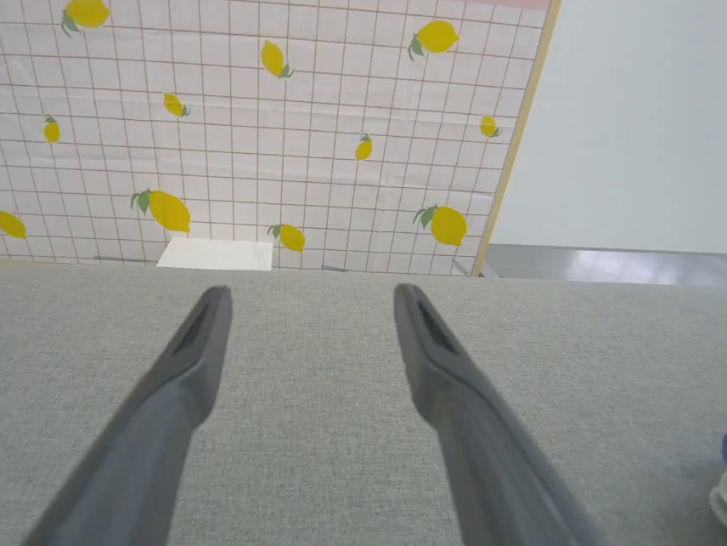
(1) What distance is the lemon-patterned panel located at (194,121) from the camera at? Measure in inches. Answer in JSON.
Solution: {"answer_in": 28.3}
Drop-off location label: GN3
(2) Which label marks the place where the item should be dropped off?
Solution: GN3
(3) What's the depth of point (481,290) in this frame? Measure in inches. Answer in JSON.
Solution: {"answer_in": 15.8}
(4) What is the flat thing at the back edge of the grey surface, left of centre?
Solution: A plain white rectangle, like a sheet or card
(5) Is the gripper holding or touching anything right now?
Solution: No, its fingers are open with nothing between them.
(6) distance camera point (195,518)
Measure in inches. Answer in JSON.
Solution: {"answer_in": 6.8}
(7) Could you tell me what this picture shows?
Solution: Two dark gripper fingers reach over a mostly bare grey surface, with a grid-lined backdrop printed with yellow lemons behind it and a plain pale area to the right.
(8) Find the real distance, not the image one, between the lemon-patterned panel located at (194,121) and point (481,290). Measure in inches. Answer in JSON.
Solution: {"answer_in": 23.6}
